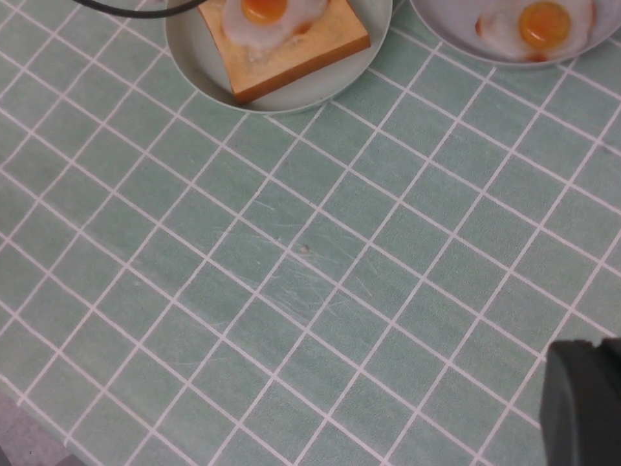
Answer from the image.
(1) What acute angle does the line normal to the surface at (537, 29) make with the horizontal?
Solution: 82 deg
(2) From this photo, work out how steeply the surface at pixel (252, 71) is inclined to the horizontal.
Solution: 9 deg
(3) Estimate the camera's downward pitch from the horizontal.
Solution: 70 deg
